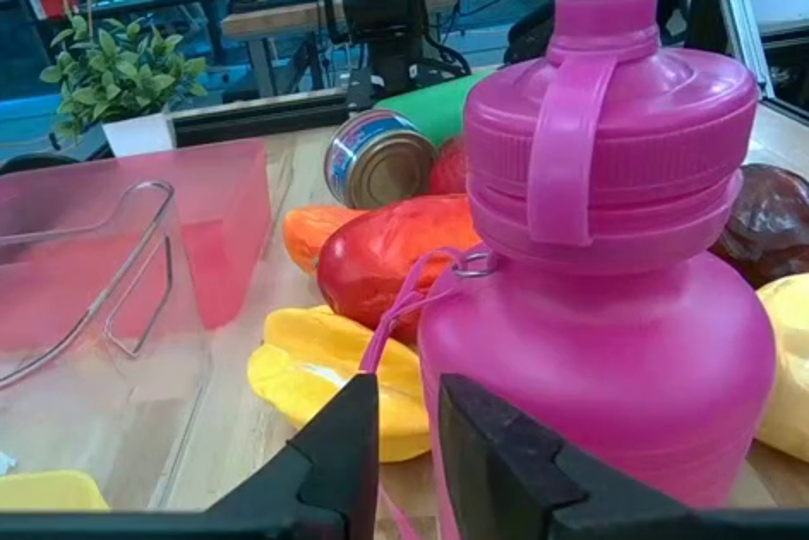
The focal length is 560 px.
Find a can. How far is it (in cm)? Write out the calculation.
Location: (381, 156)
Edges: (324, 174), (429, 141)
Size in the image = sqrt((429 - 324)^2 + (174 - 141)^2) = 110 px
Real size: about 8.3 cm
Depth = focal length * real size / size in the image = 560 * 8.3 / 110 = 42.3 cm
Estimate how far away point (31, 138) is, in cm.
400.9
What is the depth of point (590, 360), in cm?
10.1
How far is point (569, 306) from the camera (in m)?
0.104
